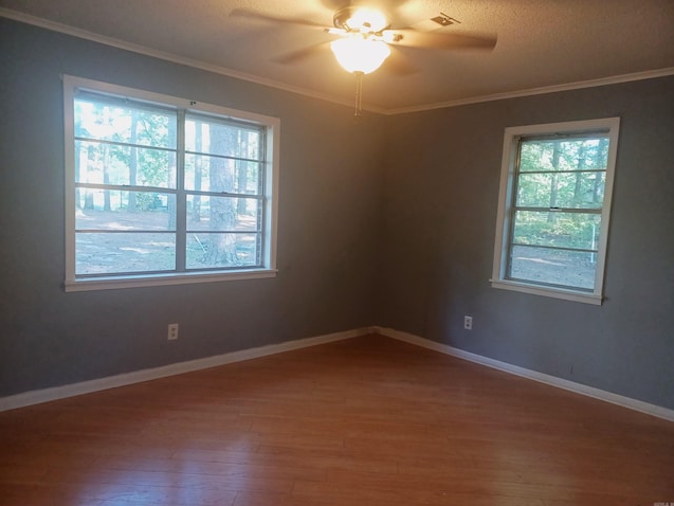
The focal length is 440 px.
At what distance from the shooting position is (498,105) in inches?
150

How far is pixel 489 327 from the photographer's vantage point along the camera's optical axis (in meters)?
3.98

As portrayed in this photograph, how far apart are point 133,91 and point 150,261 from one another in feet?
3.99

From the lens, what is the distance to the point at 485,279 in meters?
3.98

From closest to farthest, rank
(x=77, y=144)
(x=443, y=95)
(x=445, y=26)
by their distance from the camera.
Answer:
(x=445, y=26), (x=77, y=144), (x=443, y=95)

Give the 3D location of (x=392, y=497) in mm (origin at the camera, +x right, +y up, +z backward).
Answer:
(262, -1160, -2103)

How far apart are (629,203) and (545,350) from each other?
1.30 m

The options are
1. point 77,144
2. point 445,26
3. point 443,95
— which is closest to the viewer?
point 445,26

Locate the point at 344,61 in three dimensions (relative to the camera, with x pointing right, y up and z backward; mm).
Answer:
(40, 1018, -2357)

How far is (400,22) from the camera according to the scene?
240cm

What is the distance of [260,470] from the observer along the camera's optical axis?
7.45 ft

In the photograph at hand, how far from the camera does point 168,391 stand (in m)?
3.16

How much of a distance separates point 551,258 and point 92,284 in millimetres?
3503

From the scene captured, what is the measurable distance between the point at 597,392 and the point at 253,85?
11.9 feet

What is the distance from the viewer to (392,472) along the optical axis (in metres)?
2.30

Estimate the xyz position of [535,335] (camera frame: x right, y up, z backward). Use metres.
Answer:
(1.66, -0.68, -3.68)

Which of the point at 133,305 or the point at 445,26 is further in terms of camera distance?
the point at 133,305

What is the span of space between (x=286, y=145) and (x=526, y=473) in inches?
118

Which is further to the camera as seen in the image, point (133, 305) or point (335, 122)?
point (335, 122)

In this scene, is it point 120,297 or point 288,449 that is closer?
point 288,449

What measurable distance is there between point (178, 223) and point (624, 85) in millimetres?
3432

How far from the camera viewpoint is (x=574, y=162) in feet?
11.5

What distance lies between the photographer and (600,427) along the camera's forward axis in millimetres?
2902
